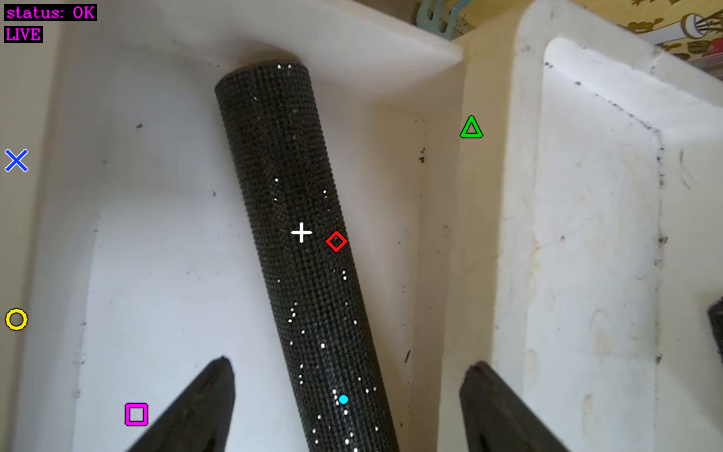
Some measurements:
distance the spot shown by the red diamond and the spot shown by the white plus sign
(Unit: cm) 1.5
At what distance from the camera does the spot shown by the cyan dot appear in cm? 14.0
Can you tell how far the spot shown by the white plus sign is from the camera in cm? 12.8
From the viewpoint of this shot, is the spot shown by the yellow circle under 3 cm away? No.
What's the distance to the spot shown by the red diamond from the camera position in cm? 13.6
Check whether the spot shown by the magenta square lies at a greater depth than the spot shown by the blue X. Yes.
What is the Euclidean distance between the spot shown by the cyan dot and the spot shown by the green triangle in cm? 11.1
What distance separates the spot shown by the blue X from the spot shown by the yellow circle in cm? 3.1
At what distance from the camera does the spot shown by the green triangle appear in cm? 12.3
